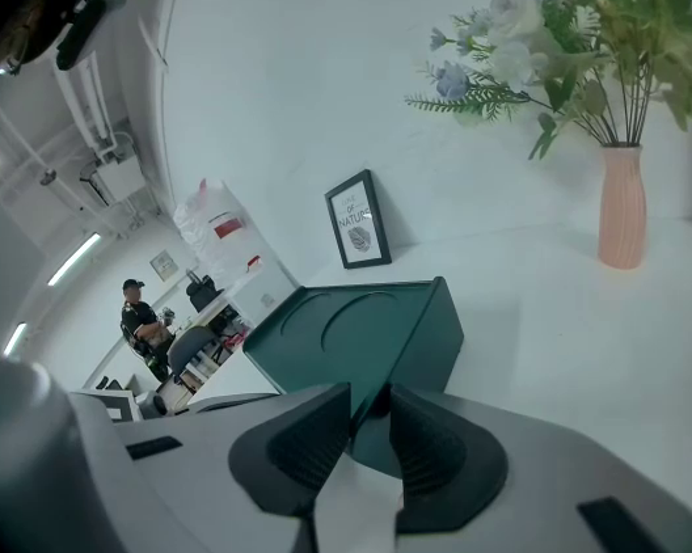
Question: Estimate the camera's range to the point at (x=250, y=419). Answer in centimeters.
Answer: 6.1 centimeters from the camera.

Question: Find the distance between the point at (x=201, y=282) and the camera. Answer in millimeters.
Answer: Somewhere near 2851 millimeters.

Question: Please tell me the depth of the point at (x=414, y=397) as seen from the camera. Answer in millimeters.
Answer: 81 millimeters or so.

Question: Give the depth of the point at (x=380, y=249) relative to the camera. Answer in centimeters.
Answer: Roughly 41.8 centimeters.

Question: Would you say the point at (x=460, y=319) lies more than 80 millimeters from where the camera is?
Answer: Yes

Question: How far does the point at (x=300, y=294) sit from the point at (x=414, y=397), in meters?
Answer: Somewhere around 0.260 meters.

